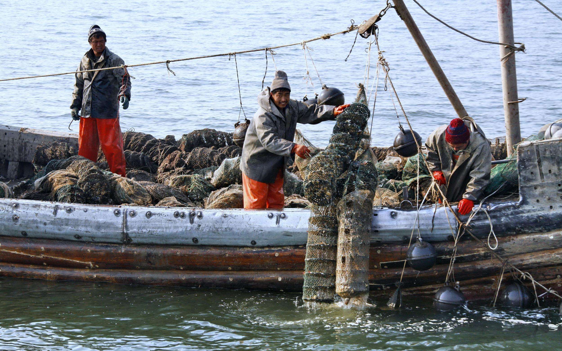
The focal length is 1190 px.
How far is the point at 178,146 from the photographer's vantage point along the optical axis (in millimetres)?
19031

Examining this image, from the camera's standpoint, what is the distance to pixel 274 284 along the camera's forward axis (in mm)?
12008

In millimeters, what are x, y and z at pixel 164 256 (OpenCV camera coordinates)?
(-1197, 839, 12297)

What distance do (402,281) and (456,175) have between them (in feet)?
3.98

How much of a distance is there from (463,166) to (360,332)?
2160mm

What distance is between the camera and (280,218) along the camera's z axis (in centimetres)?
1164

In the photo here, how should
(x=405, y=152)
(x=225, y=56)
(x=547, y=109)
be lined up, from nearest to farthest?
(x=405, y=152), (x=547, y=109), (x=225, y=56)

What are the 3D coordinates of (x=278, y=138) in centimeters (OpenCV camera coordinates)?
(-2, -36, 1162)

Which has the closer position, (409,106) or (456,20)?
(409,106)

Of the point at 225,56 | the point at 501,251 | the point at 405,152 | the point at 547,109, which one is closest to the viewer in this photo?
the point at 501,251

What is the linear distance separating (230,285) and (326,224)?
66.7 inches

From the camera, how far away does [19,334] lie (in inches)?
415

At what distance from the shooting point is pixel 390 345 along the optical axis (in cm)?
995

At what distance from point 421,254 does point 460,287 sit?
973mm

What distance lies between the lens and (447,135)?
11.2 metres

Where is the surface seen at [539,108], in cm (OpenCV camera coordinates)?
(751, -196, 3475)

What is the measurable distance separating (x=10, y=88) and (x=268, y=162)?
30977 millimetres

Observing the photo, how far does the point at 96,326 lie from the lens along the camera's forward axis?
1091cm

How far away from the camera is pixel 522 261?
10.8m

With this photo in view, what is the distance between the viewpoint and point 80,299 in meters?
12.1

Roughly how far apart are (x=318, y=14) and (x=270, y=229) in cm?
5068

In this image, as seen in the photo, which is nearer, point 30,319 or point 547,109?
point 30,319
